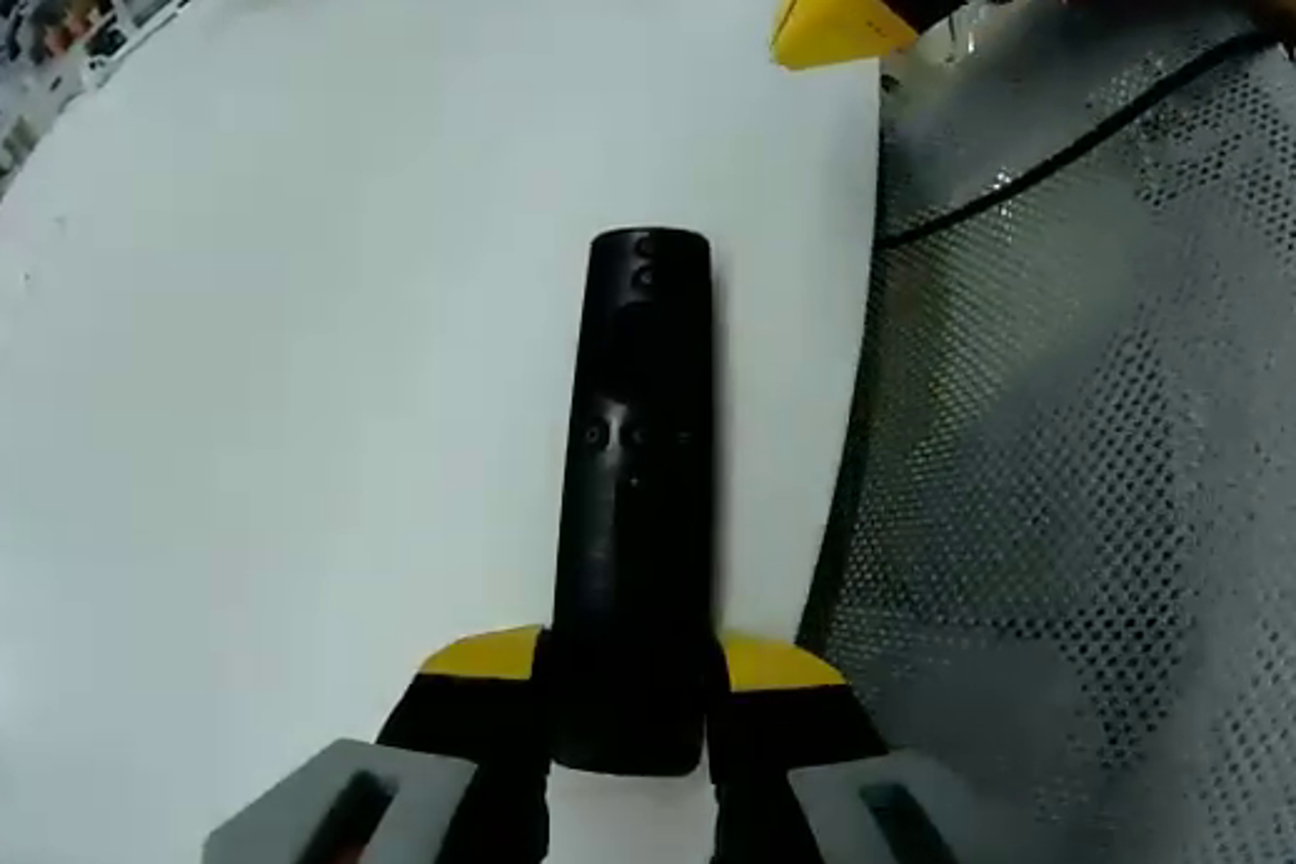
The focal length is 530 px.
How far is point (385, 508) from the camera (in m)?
0.139
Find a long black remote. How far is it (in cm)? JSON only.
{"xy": [628, 648], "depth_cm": 10.1}
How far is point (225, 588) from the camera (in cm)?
12.6
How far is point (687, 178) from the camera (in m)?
0.187
